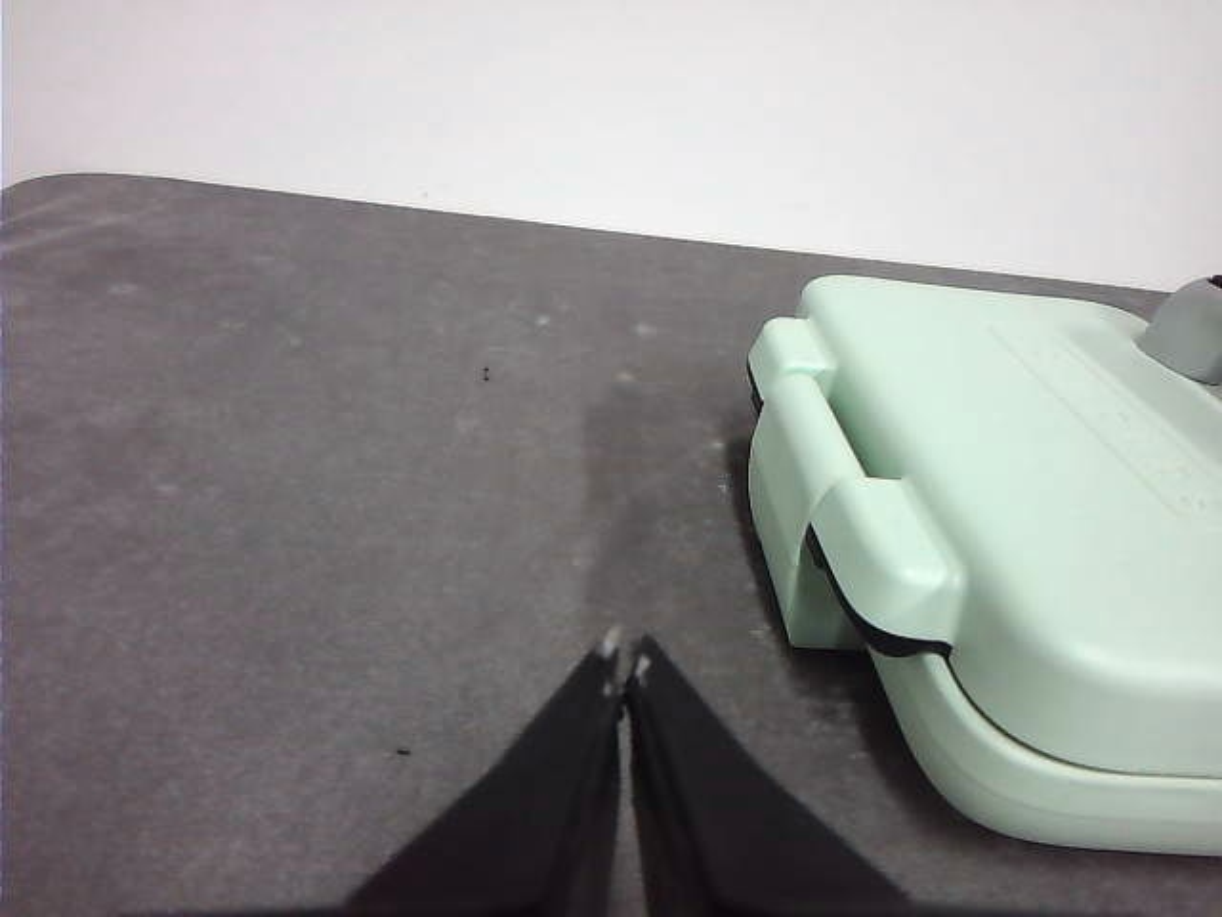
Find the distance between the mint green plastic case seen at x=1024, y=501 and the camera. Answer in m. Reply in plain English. The mint green plastic case seen at x=1024, y=501 lies at roughly 0.245 metres from the camera.
